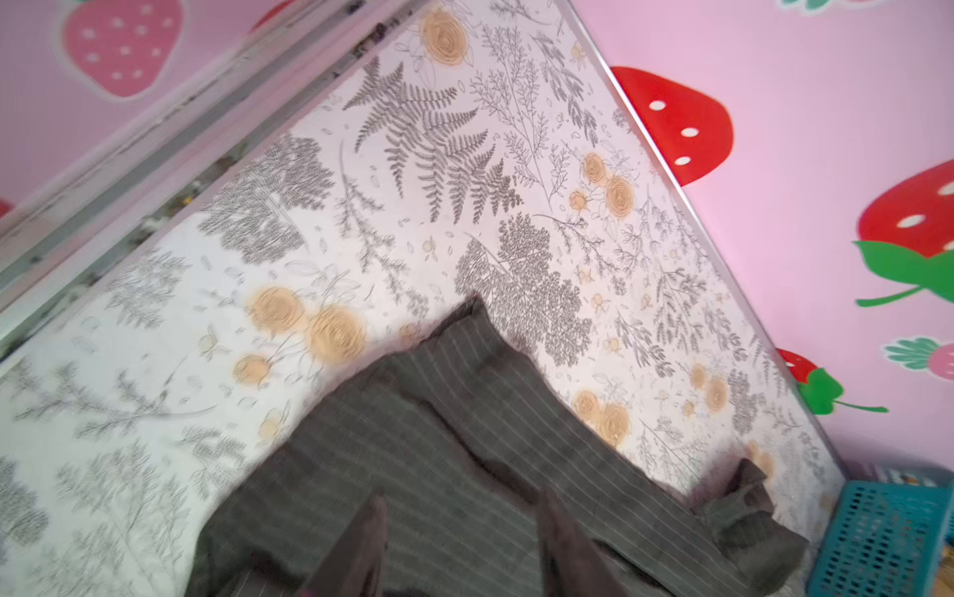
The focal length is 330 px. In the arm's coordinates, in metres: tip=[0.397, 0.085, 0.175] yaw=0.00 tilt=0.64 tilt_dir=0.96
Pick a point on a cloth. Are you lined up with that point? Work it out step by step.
Cloth: pixel (448, 428)
Where the gripper would land, going straight down: (376, 402)
Gap right in the picture: about 0.056 m
Gap up in the picture: about -0.025 m
Picture right, in the arm's axes = (cos(yaw), sin(yaw)) = (cos(0.00), sin(0.00)) = (1.000, 0.000)
Picture up, in the arm's axes = (-sin(yaw), cos(yaw)) = (0.000, 1.000)
Move = gap right * picture right + gap up * picture up = 0.056 * (1.000, 0.000) + (-0.025) * (0.000, 1.000) = (0.056, -0.025) m
New position = tip + move = (0.397, 0.085) + (0.056, -0.025) = (0.453, 0.060) m
Distance to move = sqrt(0.056^2 + (-0.025)^2) = 0.061 m
Lined up (within 0.02 m)? 0.061 >= 0.02, so no
